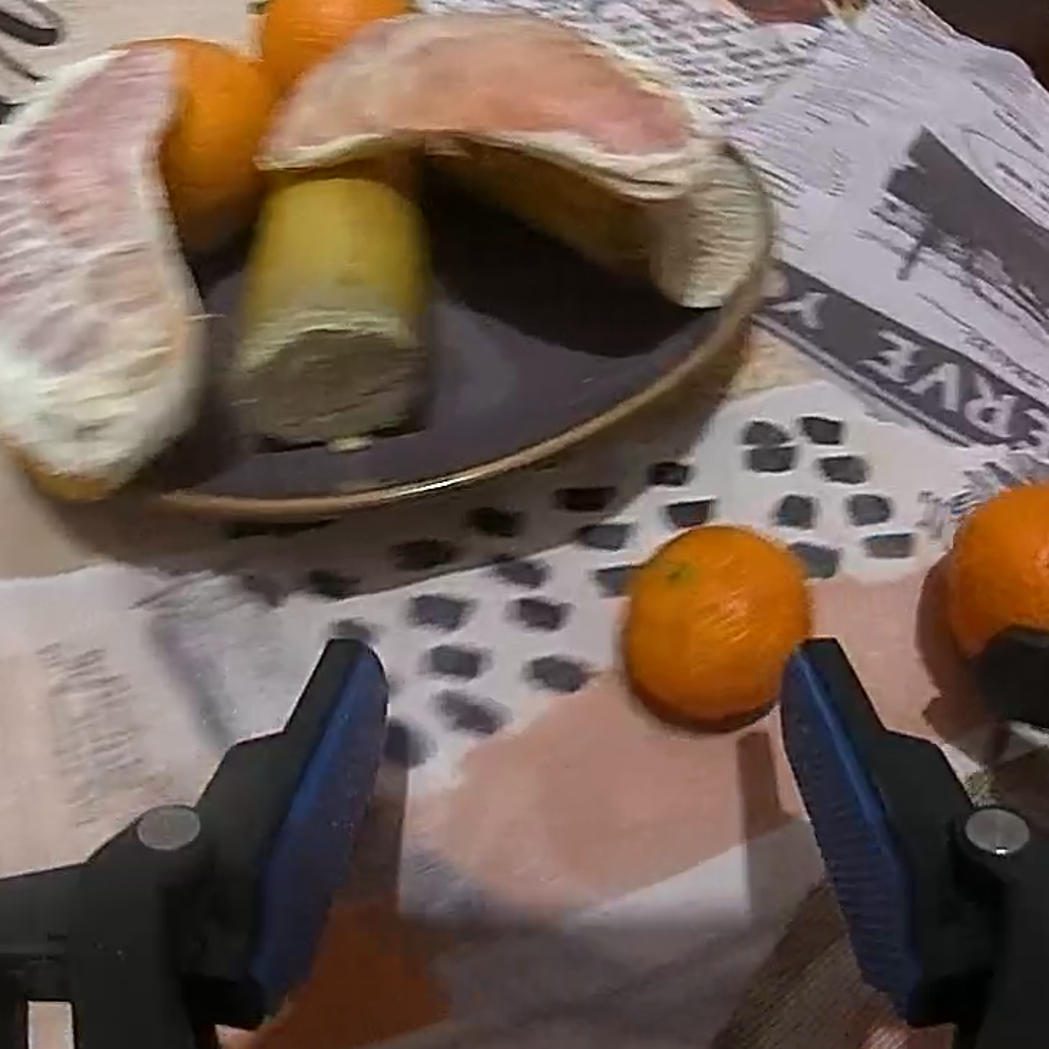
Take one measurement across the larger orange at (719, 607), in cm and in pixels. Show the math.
Actual span ≈ 3.4 cm
Endpoints: (666, 714), (756, 534)
Span in the image = sqrt((756 - 666)^2 + (714 - 534)^2) = 201 px
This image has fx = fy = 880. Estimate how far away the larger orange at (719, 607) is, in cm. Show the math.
Distance = focal length * actual span / span in the image = 880 * 3.4 / 201 = 14.9 cm
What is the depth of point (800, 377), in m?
0.20
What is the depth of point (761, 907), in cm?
12.9
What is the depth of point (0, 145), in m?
0.16
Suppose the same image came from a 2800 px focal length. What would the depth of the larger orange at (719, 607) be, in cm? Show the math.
Distance = focal length * actual span / span in the image = 2800 * 3.4 / 201 = 47.4 cm
